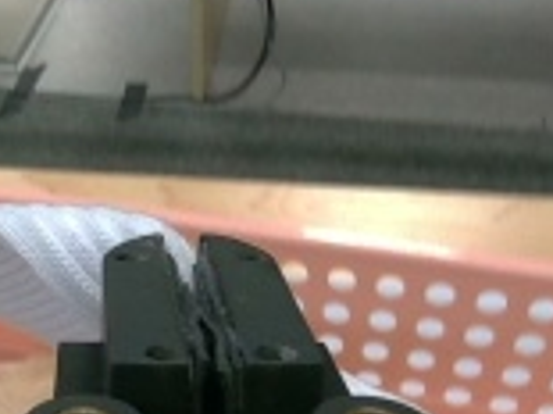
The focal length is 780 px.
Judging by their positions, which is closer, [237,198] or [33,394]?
[33,394]

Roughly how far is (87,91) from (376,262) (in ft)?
5.025

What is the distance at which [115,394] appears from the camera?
0.076 m

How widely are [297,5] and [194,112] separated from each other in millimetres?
514

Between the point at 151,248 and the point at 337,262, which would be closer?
the point at 151,248

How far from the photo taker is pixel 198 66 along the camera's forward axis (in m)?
1.650

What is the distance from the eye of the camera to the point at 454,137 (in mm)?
1616

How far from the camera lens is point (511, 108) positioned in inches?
66.94

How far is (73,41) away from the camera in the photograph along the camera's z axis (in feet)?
6.047

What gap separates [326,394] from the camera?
0.266ft

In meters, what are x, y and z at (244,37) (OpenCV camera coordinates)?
(-0.084, -0.399, 1.885)

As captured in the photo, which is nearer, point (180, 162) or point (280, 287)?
point (280, 287)

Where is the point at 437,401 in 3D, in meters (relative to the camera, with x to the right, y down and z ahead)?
(0.055, 0.068, 0.284)

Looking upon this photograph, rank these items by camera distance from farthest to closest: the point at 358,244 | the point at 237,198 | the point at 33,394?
the point at 237,198 > the point at 33,394 > the point at 358,244

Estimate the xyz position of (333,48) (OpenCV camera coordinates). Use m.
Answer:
(0.119, -0.359, 1.853)

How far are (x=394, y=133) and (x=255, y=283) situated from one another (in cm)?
154.3

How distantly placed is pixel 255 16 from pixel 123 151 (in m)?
0.609

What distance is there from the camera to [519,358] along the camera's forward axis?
266 millimetres

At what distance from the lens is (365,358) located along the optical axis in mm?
277

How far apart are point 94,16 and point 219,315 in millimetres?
1962

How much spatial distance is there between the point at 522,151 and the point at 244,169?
20.65 inches

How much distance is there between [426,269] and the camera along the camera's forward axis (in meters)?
0.250

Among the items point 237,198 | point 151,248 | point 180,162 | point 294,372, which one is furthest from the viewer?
point 180,162
